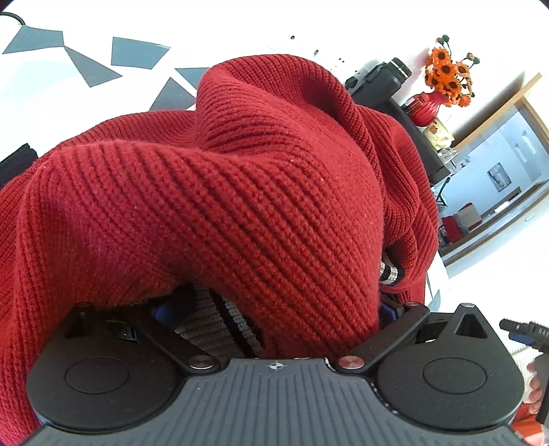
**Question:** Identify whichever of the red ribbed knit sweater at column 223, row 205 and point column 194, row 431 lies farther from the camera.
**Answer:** The red ribbed knit sweater at column 223, row 205.

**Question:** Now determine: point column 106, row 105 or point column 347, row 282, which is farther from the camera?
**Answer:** Point column 106, row 105.

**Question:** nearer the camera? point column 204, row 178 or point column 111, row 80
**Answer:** Point column 204, row 178.

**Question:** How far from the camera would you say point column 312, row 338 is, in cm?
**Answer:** 7.7 centimetres.

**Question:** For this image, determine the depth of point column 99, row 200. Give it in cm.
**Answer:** 6.4 centimetres.

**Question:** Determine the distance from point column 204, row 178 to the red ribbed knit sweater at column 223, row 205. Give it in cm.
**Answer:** 0.9 centimetres.

